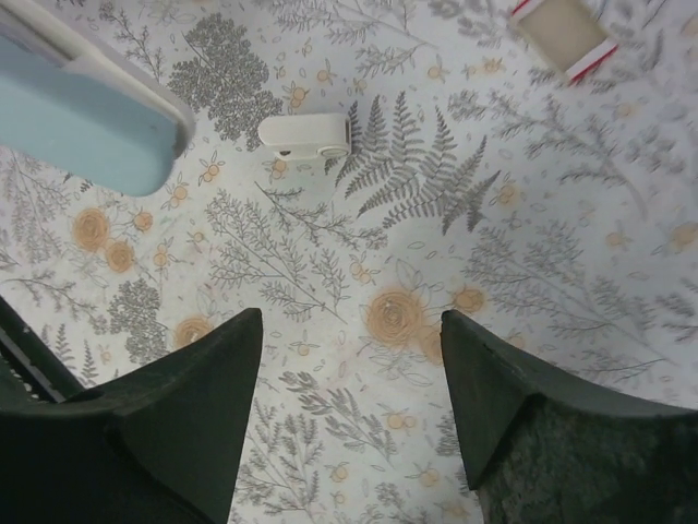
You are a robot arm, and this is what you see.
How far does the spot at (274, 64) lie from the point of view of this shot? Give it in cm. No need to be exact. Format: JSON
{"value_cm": 35}
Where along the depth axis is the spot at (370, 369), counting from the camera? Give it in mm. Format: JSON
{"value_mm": 328}
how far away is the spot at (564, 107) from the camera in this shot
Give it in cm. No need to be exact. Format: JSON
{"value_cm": 30}
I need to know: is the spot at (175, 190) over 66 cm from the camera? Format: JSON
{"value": false}
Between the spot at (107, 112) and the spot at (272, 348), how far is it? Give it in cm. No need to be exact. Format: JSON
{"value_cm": 24}
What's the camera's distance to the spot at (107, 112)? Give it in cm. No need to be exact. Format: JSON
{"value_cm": 14}
